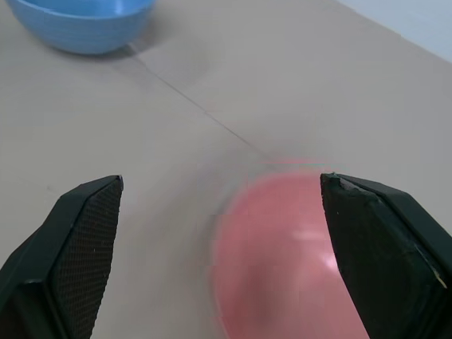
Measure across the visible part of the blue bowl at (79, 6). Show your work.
Physical size ~ 11.0 cm
Opposite edges: (9, 6), (151, 6)
Apparent size = 151 - 9 = 142 px
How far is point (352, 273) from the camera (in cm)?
7.9
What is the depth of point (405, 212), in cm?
6.7
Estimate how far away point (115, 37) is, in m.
0.261
